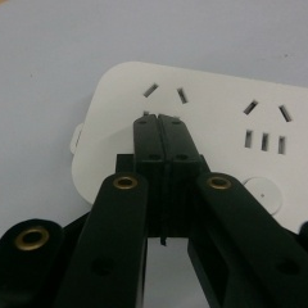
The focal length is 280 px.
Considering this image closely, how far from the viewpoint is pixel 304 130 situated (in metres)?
0.116

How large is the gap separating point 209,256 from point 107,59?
5.35 inches

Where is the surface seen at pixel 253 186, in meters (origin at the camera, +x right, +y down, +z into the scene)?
(0.037, 0.012, 0.106)

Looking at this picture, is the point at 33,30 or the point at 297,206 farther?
the point at 33,30

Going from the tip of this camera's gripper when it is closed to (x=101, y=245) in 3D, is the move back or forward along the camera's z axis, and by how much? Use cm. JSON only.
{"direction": "back", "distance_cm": 5.2}

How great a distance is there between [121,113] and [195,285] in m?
0.082

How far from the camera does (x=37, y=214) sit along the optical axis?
13.4 centimetres

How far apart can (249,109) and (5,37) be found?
0.160 metres

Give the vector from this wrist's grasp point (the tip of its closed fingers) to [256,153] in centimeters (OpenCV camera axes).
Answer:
(4.2, 0.4, 0.4)

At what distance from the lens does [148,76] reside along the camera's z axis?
0.125m

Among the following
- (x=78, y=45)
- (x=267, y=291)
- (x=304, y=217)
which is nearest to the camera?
(x=267, y=291)

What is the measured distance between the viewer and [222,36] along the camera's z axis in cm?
17.4

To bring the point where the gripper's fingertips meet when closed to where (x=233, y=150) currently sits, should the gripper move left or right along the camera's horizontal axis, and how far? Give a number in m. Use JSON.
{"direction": "right", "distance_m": 0.033}

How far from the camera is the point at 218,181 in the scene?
0.079 meters

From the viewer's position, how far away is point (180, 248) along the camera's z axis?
129 mm

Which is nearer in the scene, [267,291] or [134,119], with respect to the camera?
[267,291]

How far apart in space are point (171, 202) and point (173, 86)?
0.060m

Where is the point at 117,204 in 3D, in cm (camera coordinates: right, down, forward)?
(-0.9, 1.2, 6.7)

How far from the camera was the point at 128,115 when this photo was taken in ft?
0.386

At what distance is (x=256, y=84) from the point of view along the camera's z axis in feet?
0.406

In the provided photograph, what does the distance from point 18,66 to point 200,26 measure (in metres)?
0.117

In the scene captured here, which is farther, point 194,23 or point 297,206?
point 194,23

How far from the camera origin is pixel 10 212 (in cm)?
13.5

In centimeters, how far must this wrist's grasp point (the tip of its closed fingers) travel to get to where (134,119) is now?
1.5

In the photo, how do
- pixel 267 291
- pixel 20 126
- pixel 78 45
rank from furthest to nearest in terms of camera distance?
pixel 78 45
pixel 20 126
pixel 267 291

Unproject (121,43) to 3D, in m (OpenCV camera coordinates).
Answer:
(-0.021, -0.070, 0.173)
